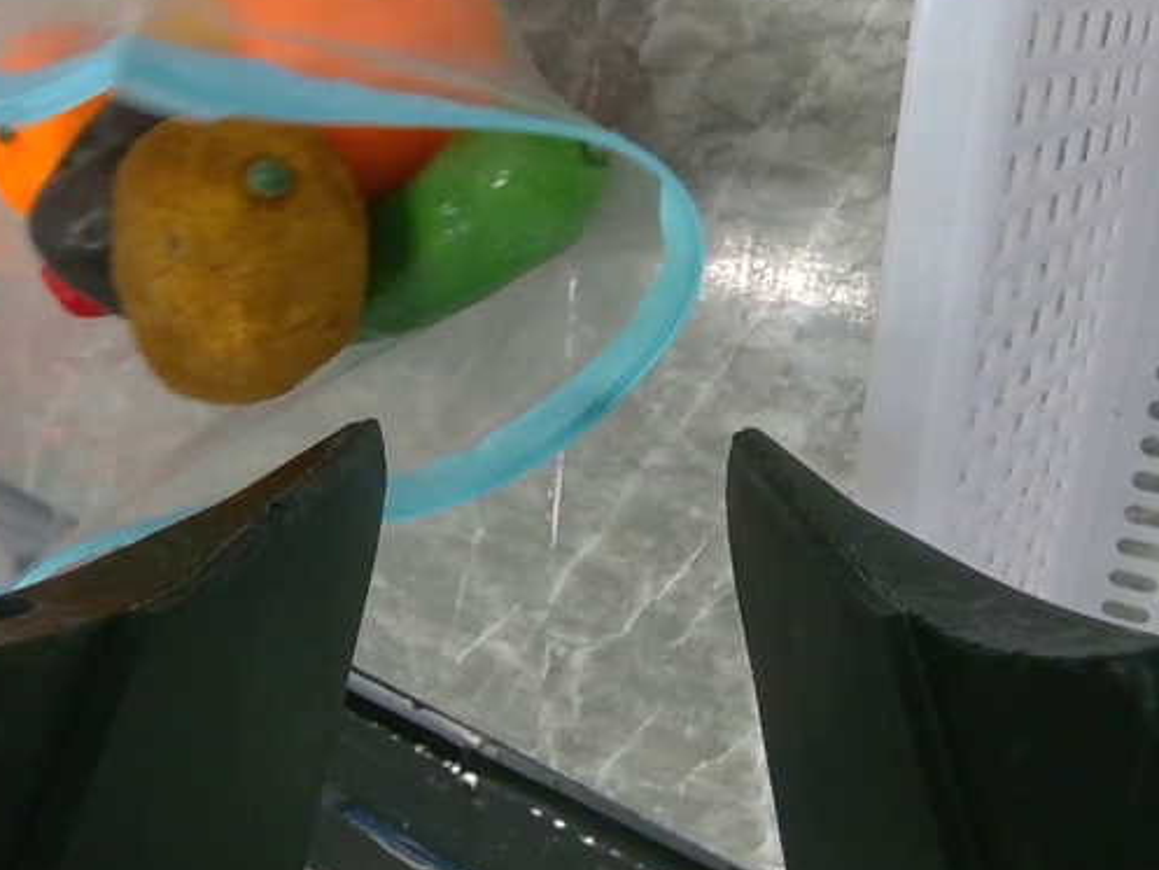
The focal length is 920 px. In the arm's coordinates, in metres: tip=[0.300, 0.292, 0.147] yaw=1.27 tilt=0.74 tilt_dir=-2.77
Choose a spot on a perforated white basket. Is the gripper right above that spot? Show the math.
Perforated white basket: pixel (1125, 199)
Where the gripper would land: (799, 269)
Error right in the picture ≈ 0.077 m
Error up in the picture ≈ 0.029 m
Picture right, in the arm's axes = (cos(yaw), sin(yaw)) = (cos(1.27), sin(1.27)) = (0.296, 0.955)
Picture up, in the arm's axes = (-sin(yaw), cos(yaw)) = (-0.955, 0.296)
Move = error right * picture right + error up * picture up = 0.077 * (0.296, 0.955) + 0.029 * (-0.955, 0.296) = (-0.005, 0.082) m
New position = tip + move = (0.300, 0.292) + (-0.005, 0.082) = (0.295, 0.374) m
Distance to move = sqrt((-0.005)^2 + 0.082^2) = 0.082 m
Lined up (within 0.02 m)? 0.082 >= 0.02, so no
